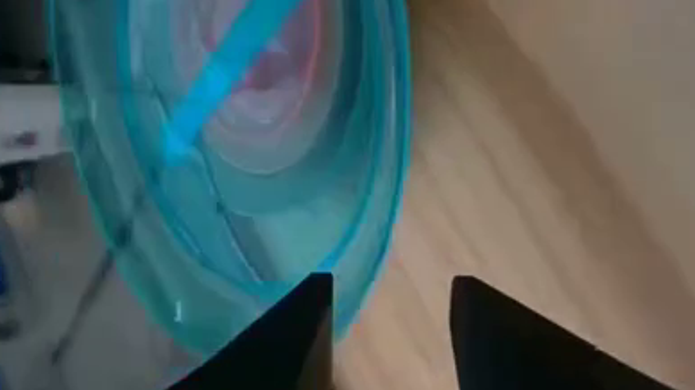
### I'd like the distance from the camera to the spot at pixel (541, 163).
0.285m, roughly.

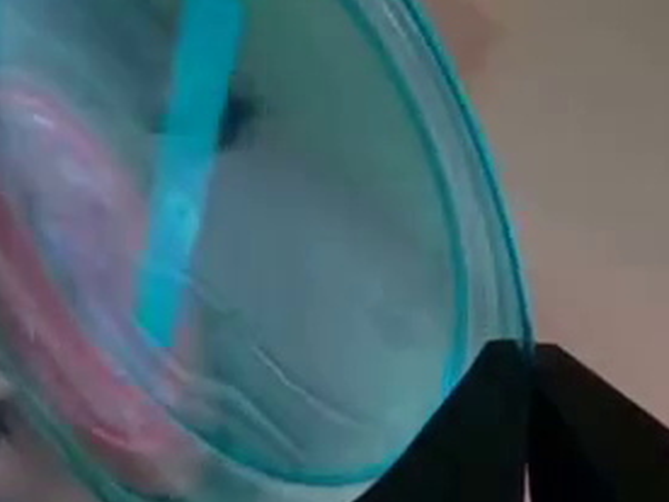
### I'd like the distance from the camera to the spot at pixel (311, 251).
0.125m, roughly.

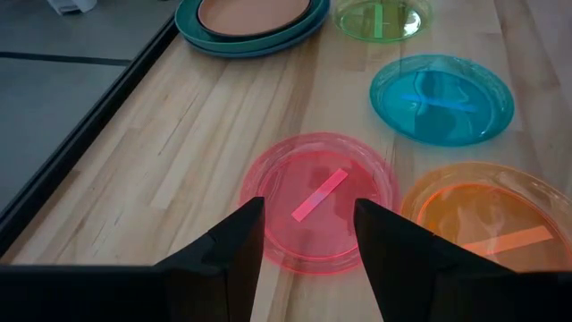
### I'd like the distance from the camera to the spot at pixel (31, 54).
2.297m, roughly.

